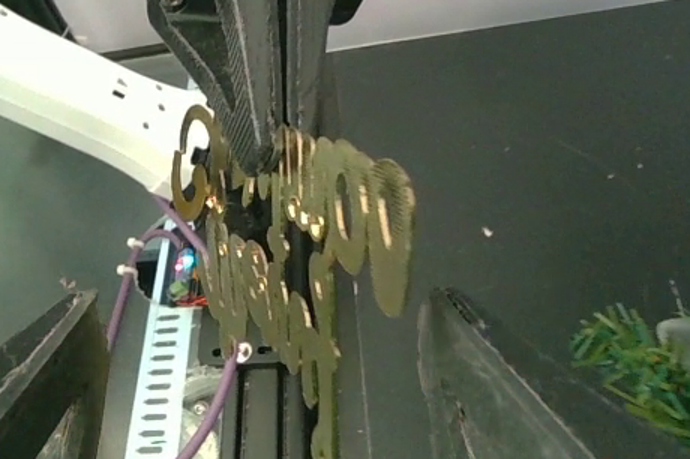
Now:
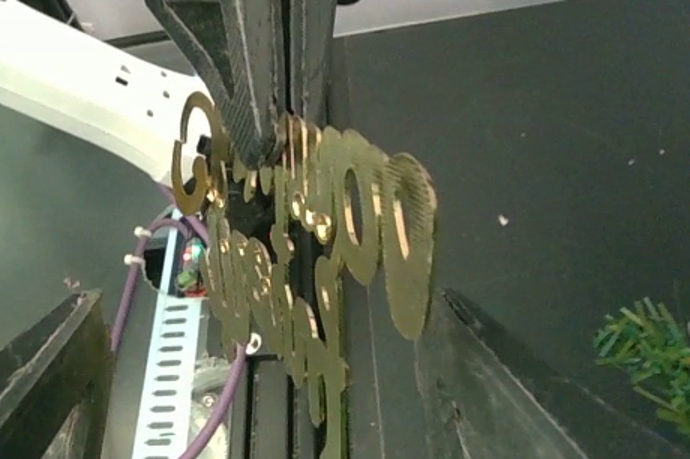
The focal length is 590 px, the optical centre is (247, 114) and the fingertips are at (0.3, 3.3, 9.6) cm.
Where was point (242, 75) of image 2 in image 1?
[243, 90]
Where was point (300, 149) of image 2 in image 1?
[296, 157]
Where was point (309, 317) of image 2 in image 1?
[304, 309]
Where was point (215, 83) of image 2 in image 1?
[216, 96]
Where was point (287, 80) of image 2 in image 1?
[284, 95]
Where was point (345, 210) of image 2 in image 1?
[336, 210]
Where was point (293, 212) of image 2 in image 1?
[289, 214]
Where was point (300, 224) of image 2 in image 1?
[295, 225]
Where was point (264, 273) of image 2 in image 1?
[261, 272]
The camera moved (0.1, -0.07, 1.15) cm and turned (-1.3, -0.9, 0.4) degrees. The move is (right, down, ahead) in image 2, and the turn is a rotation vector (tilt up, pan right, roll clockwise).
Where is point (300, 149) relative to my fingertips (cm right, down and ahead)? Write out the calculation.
Same point in image 1: (296, 157)
Lens distortion: small
With the camera's turn undone = (296, 157) rotated by (1.3, 0.9, -0.4) degrees = (306, 143)
Parallax in x = 306 − 300 = 6 px, too small to triangulate
Estimated depth ≈ 10.6 cm
Right of the camera = (x − centre x) × depth ÷ focal length = (300 − 247) × 10.6 ÷ 590 = 1.0 cm
Down from the camera = (y − centre y) × depth ÷ focal length = (149 − 114) × 10.6 ÷ 590 = 0.6 cm
From the fingertips = (right, down, depth) − fingertips = (1.0, 0.6, 10.6) − (0.3, 3.3, 9.6) = (0.7, -2.7, 1.0) cm
Between the fingers? no
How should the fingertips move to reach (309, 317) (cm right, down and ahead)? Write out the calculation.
Same point in image 1: (304, 309)
Lens distortion: small
With the camera's turn undone = (304, 309) rotated by (1.3, 0.9, -0.4) degrees = (314, 294)
Parallax in y = 294 − 317 = -23 px
Pixels from centre = 294 − 114 = 180 px
Depth = (focal length × move down − pixels from centre × move ahead) ÷ parallax = (590 × (-0.07) − 180 × 1.15) ÷ (-23) = (-41.3 − 207) ÷ (-23) = -248.3 ÷ (-23) = 10.8 cm
Right of the camera = (x − centre x) × depth ÷ focal length = (309 − 247) × 10.8 ÷ 590 = 1.1 cm
Down from the camera = (y − centre y) × depth ÷ focal length = (317 − 114) × 10.8 ÷ 590 = 3.7 cm
From the fingertips = (right, down, depth) − fingertips = (1.1, 3.7, 10.8) − (0.3, 3.3, 9.6) = (0.8, 0.4, 1.2) cm
Between the fingers? maybe
